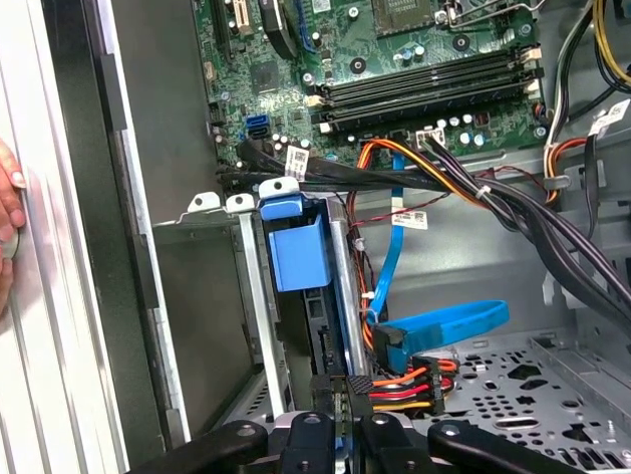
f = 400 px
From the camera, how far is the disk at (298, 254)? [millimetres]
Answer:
It's roughly 169 mm from the lens.
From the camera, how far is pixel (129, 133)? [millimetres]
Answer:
It's roughly 164 mm from the lens.
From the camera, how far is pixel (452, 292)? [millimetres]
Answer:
It's roughly 313 mm from the lens.
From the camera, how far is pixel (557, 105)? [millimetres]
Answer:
It's roughly 274 mm from the lens.
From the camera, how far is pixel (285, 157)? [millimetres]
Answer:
It's roughly 306 mm from the lens.
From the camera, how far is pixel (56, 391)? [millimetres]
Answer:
It's roughly 374 mm from the lens.
